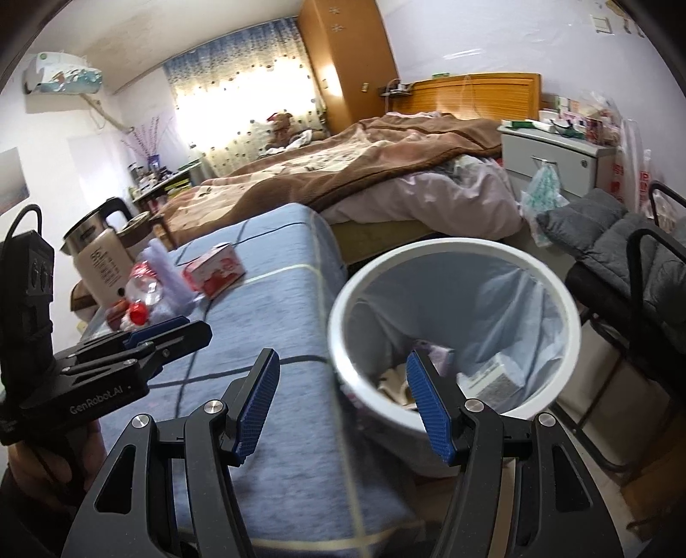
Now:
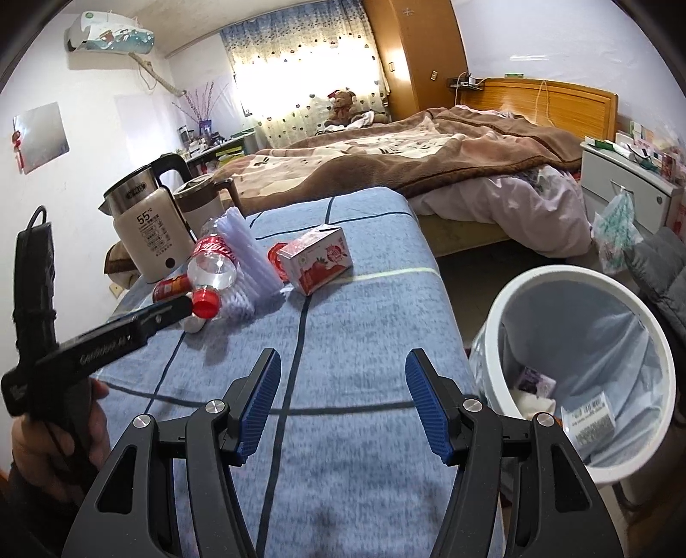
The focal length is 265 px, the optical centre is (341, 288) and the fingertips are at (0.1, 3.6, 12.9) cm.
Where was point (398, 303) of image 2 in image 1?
[271, 295]
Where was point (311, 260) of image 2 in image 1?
[210, 271]
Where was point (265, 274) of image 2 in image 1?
[179, 286]
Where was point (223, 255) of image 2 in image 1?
[151, 277]
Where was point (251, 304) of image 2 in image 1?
[173, 312]
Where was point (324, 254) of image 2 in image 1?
[219, 266]
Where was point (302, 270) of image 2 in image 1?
[203, 280]
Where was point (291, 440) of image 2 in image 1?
[186, 400]
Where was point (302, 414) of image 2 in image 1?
[194, 381]
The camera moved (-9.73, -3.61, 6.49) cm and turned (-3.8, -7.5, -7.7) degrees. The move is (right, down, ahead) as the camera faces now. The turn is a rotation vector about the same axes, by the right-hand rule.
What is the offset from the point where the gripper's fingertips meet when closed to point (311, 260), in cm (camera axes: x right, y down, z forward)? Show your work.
Match in image 1: (210, 271)
Lens distortion: too large to triangulate
Estimated depth ≈ 27.9 cm
Right of the camera = (x - centre x) * depth / focal length = (311 - 341) * 27.9 / 265 = -3.2 cm
Down from the camera = (y - centre y) * depth / focal length = (260 - 288) * 27.9 / 265 = -2.9 cm
Offset = (right, down, depth) - fingertips = (-3.2, -2.9, 27.9) - (0.1, 3.6, 12.9) = (-3.3, -6.5, 15.0) cm
Would the fingertips close on that exact spot? no
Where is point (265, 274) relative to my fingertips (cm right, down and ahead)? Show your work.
Match in image 1: (179, 286)
Lens distortion: too large to triangulate
Estimated depth ≈ 28.3 cm
Right of the camera ≈ -8.4 cm
Down from the camera ≈ -1.6 cm
Offset = (right, down, depth) - fingertips = (-8.4, -1.6, 28.3) - (0.1, 3.6, 12.9) = (-8.5, -5.2, 15.4) cm
Would the fingertips close on that exact spot? no
